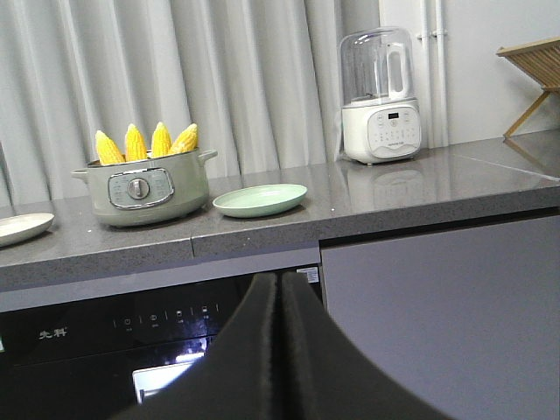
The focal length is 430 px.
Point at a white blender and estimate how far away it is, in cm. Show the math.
Pixel: (378, 97)
Edge pixels: (368, 30), (383, 162)
Apparent size = sqrt((383 - 368)^2 + (162 - 30)^2) = 133 px
Physical size ≈ 36.2 cm
Depth = focal length * physical size / apparent size = 430 * 36.2 / 133 = 117.0 cm
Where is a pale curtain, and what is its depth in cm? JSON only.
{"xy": [176, 71], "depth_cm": 130.0}
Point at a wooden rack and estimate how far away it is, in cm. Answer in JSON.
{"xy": [534, 61], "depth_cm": 121.6}
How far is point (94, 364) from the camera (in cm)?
82.3
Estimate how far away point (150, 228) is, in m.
0.865
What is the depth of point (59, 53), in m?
1.310
